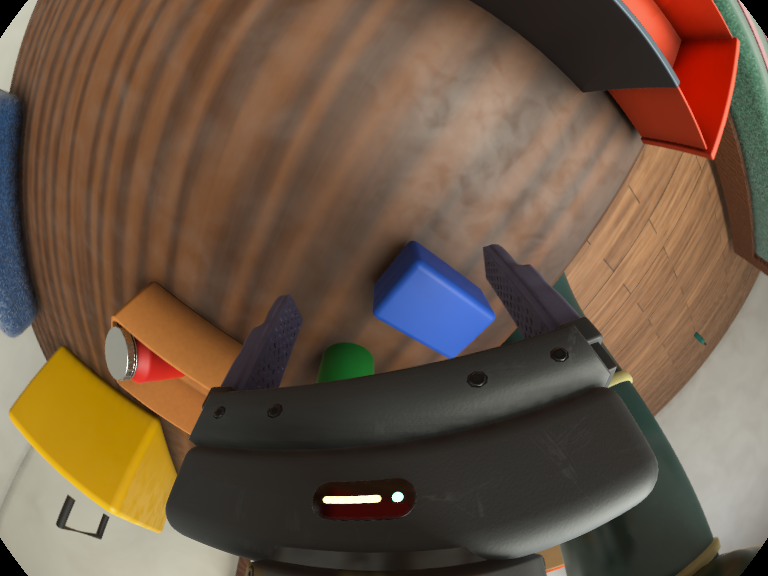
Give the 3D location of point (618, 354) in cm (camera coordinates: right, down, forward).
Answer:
(166.9, 47.3, 142.6)

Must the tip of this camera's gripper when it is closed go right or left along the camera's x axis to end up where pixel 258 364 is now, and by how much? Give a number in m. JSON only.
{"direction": "left", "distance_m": 0.055}

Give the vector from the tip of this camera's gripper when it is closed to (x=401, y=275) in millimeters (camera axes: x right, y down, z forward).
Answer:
(11, -8, 48)

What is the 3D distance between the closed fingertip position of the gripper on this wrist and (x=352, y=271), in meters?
0.10

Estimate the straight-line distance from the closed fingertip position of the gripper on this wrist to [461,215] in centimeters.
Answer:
11.2

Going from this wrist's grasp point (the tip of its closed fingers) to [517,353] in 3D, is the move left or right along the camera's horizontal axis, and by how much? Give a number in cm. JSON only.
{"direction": "right", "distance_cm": 3.0}

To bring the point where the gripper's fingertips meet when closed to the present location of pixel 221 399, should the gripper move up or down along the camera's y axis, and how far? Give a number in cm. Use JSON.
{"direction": "down", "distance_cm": 3.6}

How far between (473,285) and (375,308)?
3.72 inches

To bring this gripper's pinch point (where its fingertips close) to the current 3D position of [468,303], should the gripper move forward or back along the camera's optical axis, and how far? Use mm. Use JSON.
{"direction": "forward", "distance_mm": 55}

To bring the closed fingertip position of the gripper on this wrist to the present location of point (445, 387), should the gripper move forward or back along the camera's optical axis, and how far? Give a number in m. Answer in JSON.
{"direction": "back", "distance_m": 0.096}

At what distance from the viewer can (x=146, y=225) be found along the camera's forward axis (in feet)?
0.72

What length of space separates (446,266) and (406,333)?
0.07 meters

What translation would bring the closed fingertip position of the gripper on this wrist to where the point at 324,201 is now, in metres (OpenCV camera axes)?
(-0.051, -0.070, 0.064)

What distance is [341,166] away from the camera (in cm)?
20.3

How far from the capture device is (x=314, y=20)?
13.9cm

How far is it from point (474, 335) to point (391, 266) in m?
0.09

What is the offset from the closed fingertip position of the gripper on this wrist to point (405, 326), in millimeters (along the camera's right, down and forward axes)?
(15, 32, 65)

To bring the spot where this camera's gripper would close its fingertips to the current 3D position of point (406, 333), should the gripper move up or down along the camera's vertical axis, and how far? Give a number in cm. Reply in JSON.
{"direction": "down", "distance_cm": 3.8}

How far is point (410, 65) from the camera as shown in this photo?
0.16 meters

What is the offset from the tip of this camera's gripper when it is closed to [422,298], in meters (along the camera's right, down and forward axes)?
(0.027, 0.009, 0.052)
